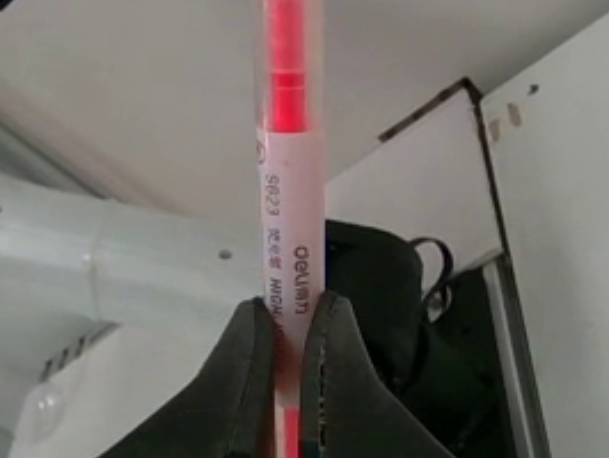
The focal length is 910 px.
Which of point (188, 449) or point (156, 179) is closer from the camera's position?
point (188, 449)

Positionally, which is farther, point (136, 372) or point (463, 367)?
point (136, 372)

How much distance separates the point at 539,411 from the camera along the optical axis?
1.644ft

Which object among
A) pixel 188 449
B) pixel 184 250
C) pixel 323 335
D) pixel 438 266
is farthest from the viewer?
pixel 438 266

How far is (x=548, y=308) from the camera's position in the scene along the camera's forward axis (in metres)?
0.54

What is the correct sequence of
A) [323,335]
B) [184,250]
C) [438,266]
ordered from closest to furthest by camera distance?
[323,335] → [184,250] → [438,266]

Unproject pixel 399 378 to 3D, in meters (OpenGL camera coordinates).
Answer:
(0.048, -0.075, -0.455)

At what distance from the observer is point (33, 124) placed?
748 millimetres

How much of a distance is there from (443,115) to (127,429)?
0.39 meters

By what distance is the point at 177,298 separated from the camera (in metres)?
0.45

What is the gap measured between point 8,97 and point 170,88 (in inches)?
5.18

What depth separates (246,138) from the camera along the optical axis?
0.77m

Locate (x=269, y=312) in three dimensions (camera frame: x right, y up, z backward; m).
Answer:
(-0.005, -0.012, -0.134)

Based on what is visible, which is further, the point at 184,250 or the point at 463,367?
the point at 463,367

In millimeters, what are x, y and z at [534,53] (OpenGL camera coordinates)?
(184, 140, -712)

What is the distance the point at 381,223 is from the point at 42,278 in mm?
322

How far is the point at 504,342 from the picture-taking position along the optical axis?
0.54 metres

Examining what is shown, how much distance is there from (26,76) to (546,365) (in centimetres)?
46.4

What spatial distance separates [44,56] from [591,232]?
437mm

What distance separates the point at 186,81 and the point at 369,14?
0.517ft

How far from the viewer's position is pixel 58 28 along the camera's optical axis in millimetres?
698

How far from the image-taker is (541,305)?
541 mm

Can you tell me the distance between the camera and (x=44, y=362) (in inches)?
40.34
